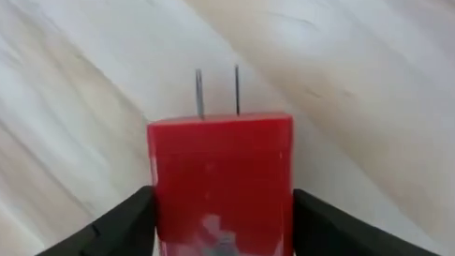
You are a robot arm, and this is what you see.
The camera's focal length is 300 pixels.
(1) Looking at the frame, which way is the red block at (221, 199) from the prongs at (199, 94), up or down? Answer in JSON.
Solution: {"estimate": "down"}
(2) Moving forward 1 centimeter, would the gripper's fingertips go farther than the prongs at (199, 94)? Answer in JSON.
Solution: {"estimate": false}
